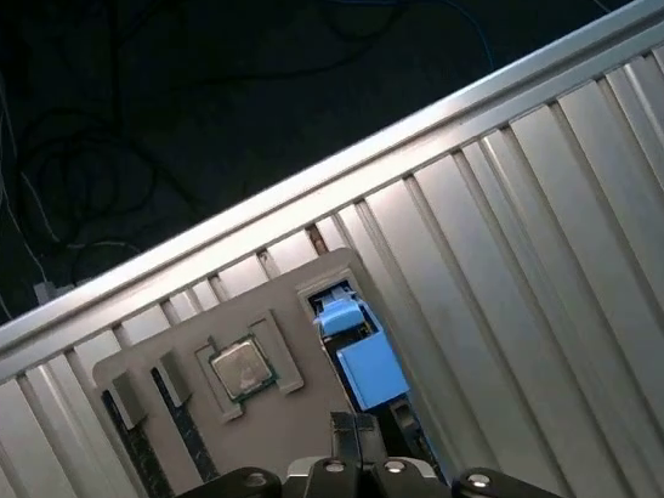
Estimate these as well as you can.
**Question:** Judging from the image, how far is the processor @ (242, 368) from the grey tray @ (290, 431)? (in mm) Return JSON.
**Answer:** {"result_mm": 60}

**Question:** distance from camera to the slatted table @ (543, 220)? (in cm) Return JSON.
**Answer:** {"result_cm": 35.2}

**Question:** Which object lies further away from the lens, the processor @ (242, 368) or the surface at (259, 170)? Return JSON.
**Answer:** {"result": "surface at (259, 170)"}

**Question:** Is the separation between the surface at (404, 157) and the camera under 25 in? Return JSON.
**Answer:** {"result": true}

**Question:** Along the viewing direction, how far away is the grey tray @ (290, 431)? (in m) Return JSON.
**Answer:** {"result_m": 0.342}

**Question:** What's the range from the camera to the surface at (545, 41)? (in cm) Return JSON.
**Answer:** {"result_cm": 118.7}

